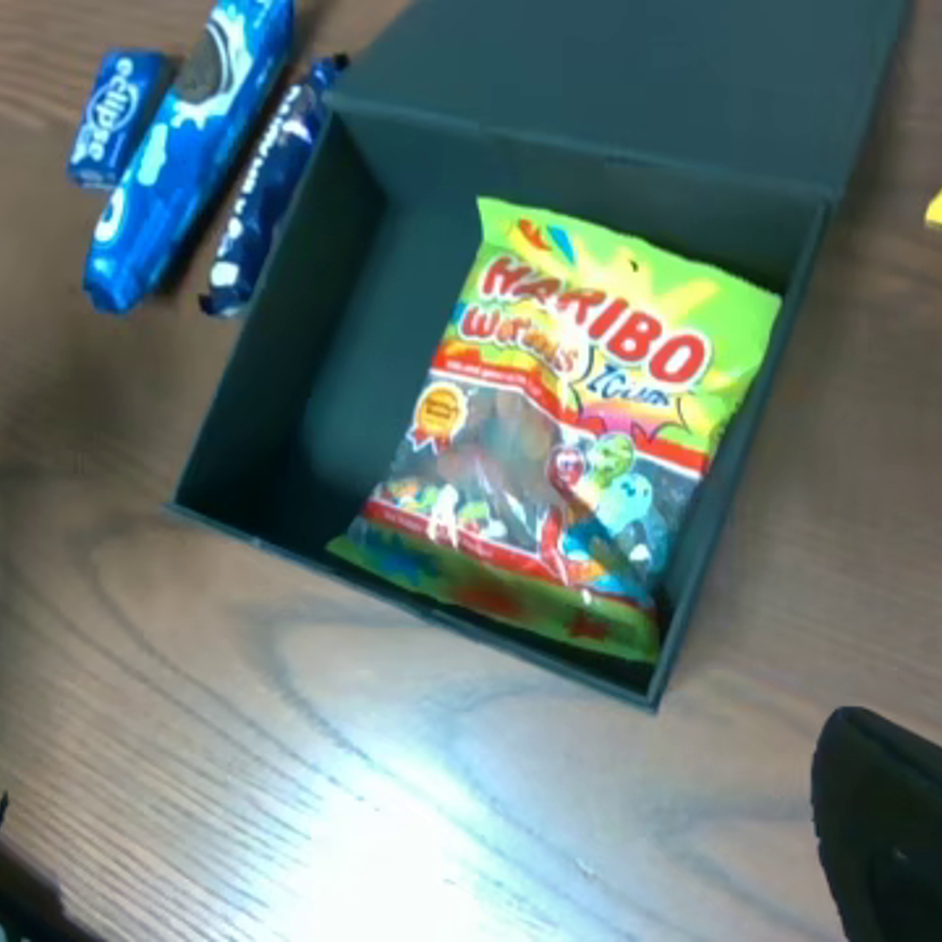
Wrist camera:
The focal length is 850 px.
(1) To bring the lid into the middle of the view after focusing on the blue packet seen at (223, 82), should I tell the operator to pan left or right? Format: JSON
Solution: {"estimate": "right"}
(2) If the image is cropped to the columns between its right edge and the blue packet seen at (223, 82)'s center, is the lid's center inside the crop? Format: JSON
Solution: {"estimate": "yes"}
